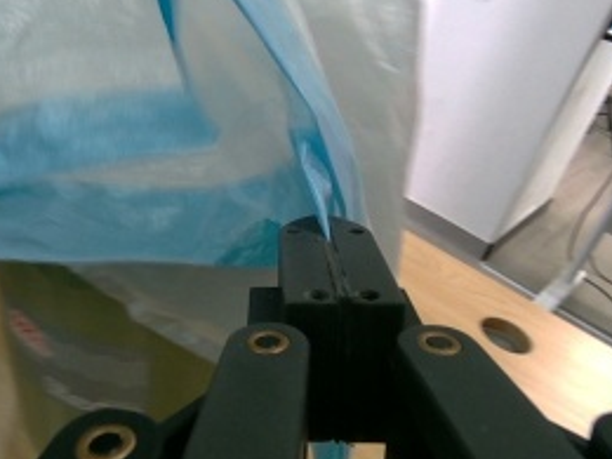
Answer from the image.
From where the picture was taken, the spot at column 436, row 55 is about one hundred seventy-eight centimetres away.
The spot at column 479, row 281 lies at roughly fifty-seven centimetres from the camera.
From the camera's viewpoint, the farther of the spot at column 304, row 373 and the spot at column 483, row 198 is the spot at column 483, row 198.
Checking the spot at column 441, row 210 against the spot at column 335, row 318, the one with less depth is the spot at column 335, row 318.
